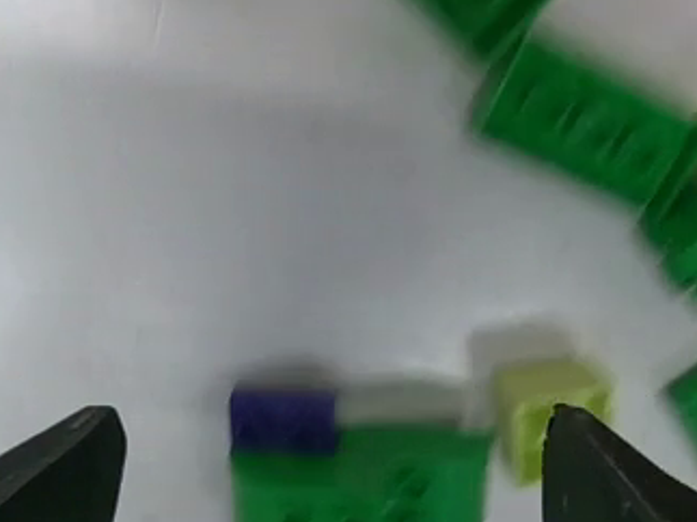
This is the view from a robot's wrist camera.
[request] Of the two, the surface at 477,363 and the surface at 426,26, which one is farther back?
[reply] surface at 477,363
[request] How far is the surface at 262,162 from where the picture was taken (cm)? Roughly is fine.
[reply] 23
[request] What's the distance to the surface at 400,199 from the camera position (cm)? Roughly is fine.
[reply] 24
